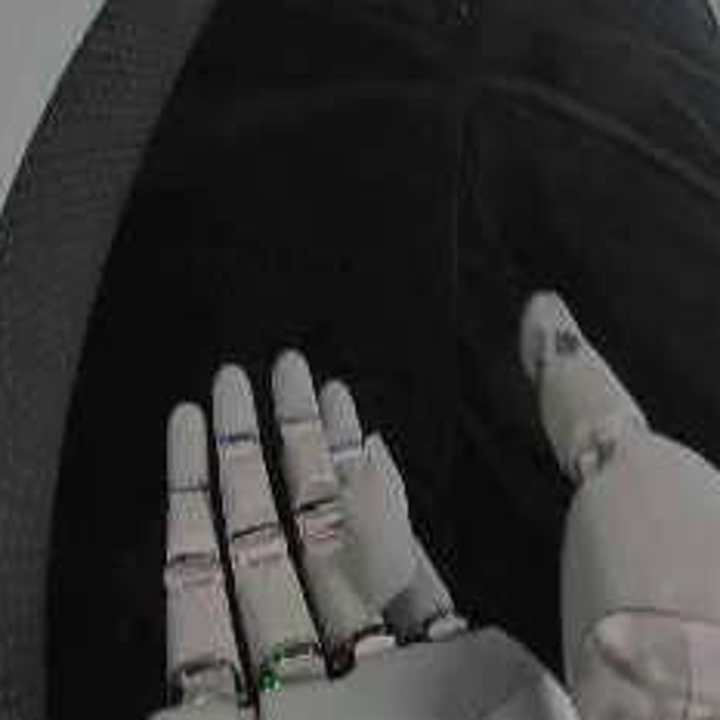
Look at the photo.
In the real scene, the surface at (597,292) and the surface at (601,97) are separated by 0.56 m, point to point.
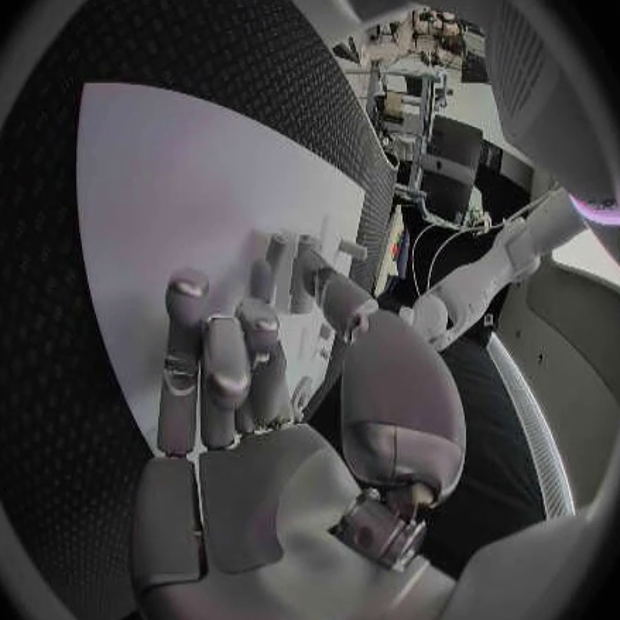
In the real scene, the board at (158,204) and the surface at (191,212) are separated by 0.02 m, point to point.
